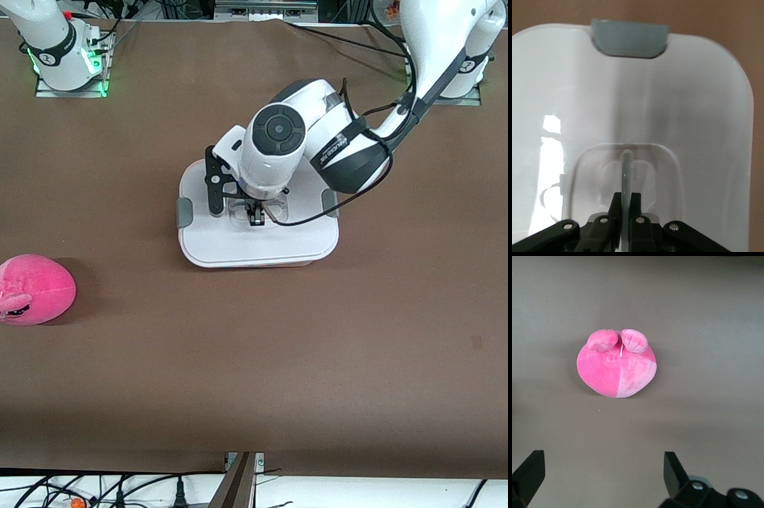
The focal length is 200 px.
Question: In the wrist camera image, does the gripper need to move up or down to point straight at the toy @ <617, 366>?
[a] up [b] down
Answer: a

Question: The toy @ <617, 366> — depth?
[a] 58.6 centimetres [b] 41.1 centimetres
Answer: b

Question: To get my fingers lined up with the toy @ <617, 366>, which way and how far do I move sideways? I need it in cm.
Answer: right: 0.9 centimetres

